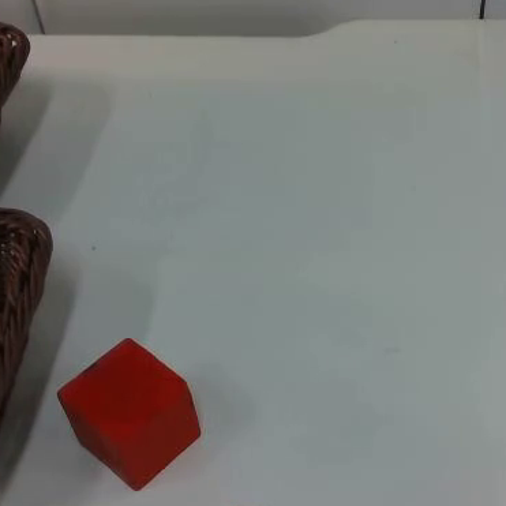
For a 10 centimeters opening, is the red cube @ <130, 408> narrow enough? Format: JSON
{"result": true}
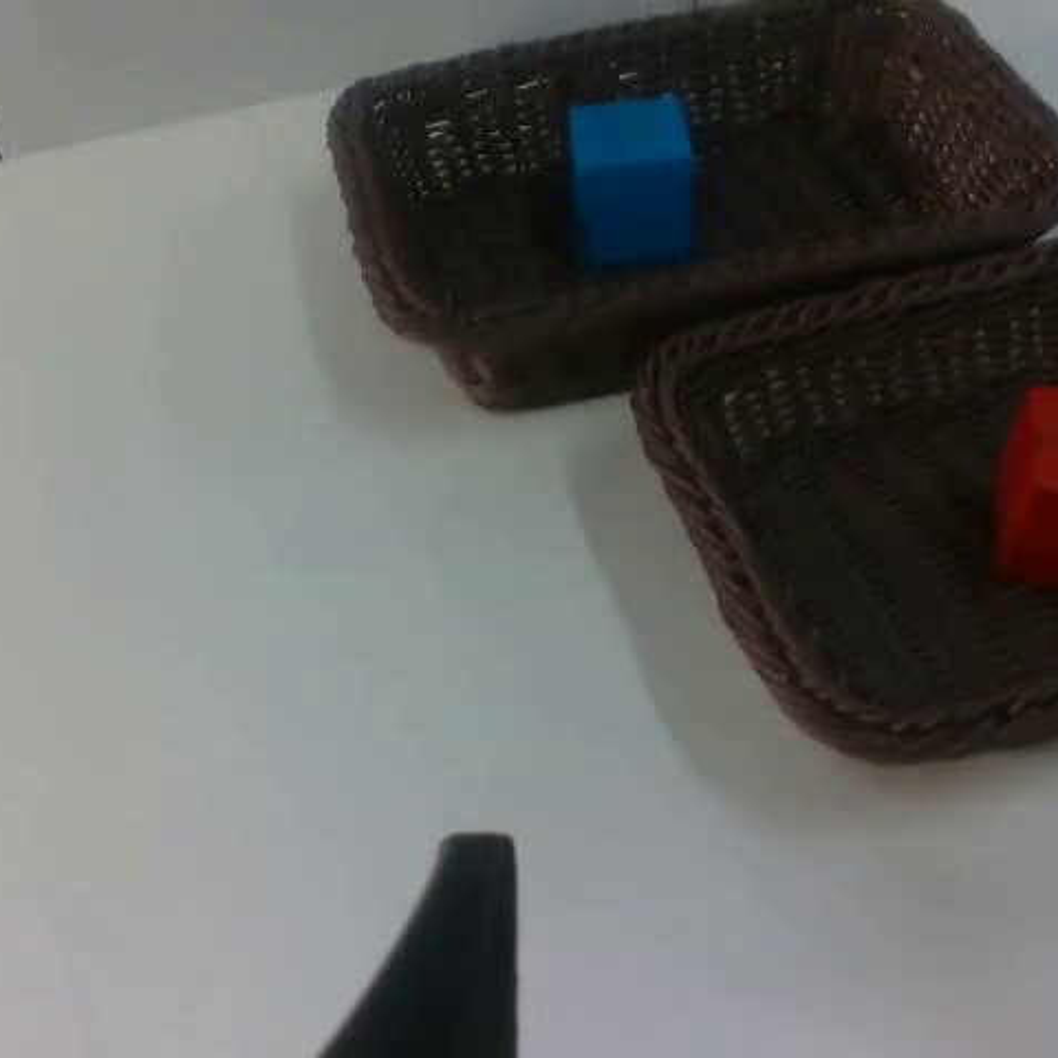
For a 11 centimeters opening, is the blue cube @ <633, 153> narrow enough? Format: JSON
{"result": true}
